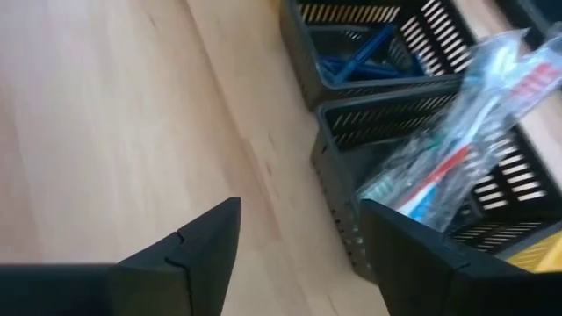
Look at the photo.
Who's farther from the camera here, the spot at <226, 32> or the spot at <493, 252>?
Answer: the spot at <226, 32>
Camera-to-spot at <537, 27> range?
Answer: Approximately 33.9 cm.
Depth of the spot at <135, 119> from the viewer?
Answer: Depth: 18.6 cm.
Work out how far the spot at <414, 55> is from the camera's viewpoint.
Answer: The spot at <414, 55> sits about 26.3 cm away.
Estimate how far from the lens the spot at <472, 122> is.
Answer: That's 17.6 cm.
